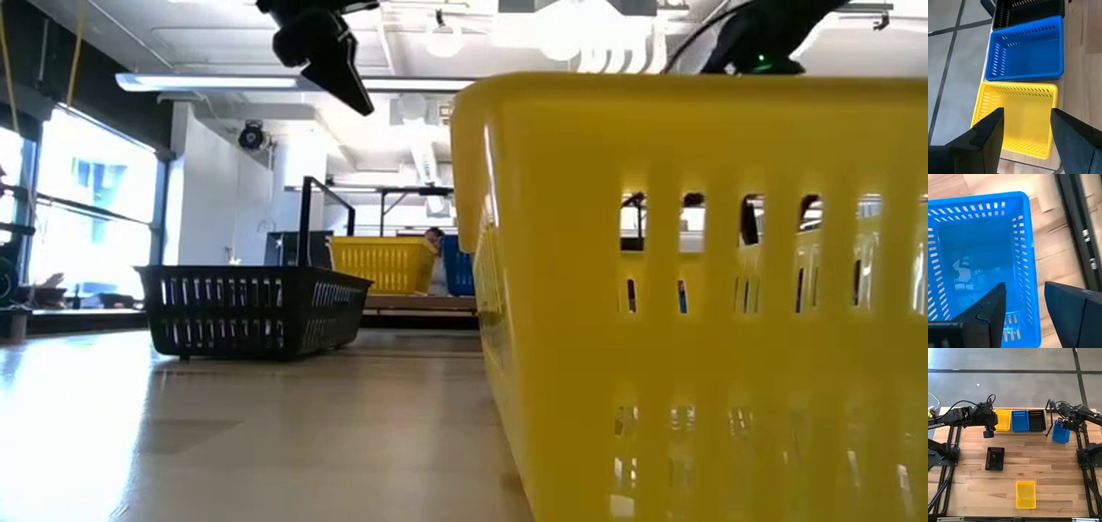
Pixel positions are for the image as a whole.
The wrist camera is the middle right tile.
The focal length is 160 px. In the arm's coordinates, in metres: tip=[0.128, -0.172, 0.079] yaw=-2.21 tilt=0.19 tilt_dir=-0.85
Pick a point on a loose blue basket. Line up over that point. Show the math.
Loose blue basket: pixel (965, 261)
Going straight down, the gripper lands at: (1017, 265)
Error right in the image ~ -0.065 m
Error up in the image ~ 0.003 m
Image right, in the arm's axes = (cos(yaw), sin(yaw)) = (cos(-2.21), sin(-2.21)) = (-0.597, -0.803)
Image up, in the arm's axes = (-sin(yaw), cos(yaw)) = (0.803, -0.597)
Move = error right * image right + error up * image up = -0.065 * (-0.597, -0.803) + 0.003 * (0.803, -0.597) = (0.041, 0.050) m
Goal = tip + move = (0.128, -0.172) + (0.041, 0.050) = (0.169, -0.122) m
Length of the move = sqrt(0.041**2 + 0.050**2) = 0.065 m
Lined up before the move (within 0.02 m)? 0.065 >= 0.02, so no
